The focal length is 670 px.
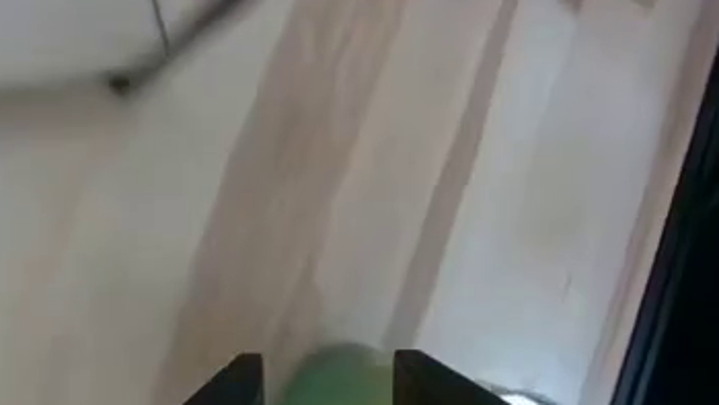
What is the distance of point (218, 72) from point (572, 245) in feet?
0.63

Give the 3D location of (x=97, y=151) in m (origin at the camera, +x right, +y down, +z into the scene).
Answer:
(-0.090, -0.018, 0.222)

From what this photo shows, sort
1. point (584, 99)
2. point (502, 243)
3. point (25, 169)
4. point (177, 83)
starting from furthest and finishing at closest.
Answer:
point (584, 99), point (502, 243), point (177, 83), point (25, 169)

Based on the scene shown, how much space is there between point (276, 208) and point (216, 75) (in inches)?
2.15

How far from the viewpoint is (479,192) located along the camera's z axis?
1.015ft

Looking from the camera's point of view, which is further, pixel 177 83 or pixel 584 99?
pixel 584 99

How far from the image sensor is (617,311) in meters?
0.35

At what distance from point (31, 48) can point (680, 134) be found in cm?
33.1

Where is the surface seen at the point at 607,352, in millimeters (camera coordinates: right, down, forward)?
(123, 76, 348)

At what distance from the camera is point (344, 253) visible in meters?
0.27

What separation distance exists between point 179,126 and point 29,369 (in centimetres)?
9.9

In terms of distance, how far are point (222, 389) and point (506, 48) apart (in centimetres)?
26.6

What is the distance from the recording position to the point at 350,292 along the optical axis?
27.2 cm

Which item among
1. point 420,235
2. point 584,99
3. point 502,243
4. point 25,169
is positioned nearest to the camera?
point 25,169

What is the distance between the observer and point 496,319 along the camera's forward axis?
1.023ft

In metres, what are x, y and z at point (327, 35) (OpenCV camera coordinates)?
(-0.014, -0.066, 0.272)

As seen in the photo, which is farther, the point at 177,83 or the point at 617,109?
the point at 617,109

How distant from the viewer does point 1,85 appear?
0.563 feet

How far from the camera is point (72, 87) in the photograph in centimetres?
21.9

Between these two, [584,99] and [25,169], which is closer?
[25,169]

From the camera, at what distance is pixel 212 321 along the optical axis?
24.1 cm

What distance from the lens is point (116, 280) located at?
0.22 metres
